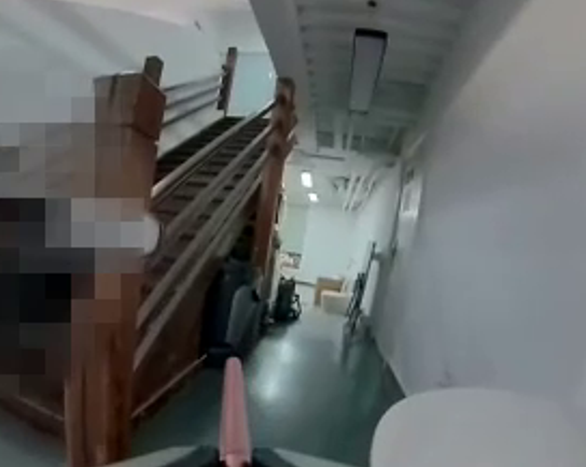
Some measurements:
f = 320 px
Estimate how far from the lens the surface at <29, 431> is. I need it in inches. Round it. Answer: Somewhere near 38 inches.
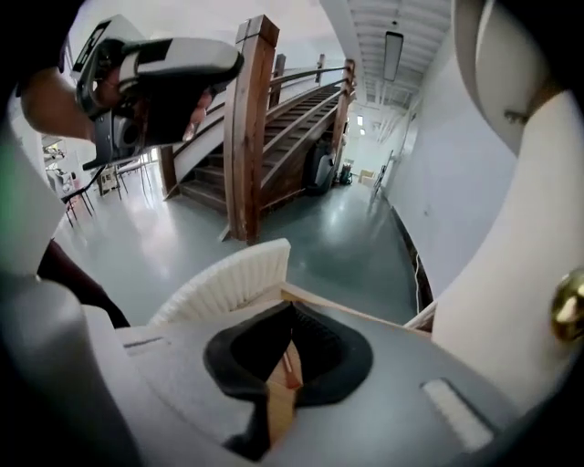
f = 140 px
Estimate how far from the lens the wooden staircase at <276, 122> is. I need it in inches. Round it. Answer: Somewhere near 73 inches.
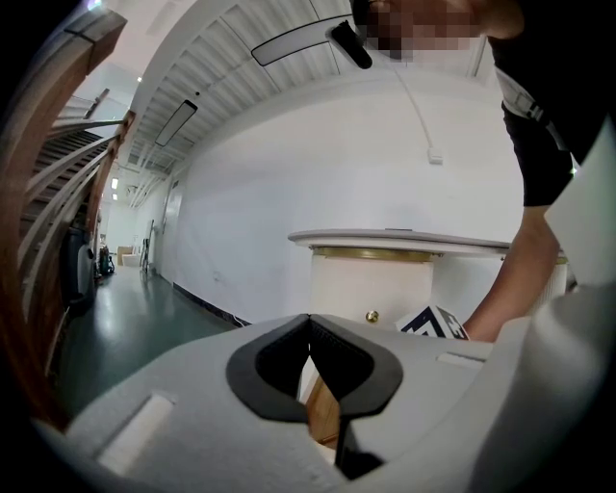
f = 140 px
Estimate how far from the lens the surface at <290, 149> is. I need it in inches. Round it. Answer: Somewhere near 45 inches.
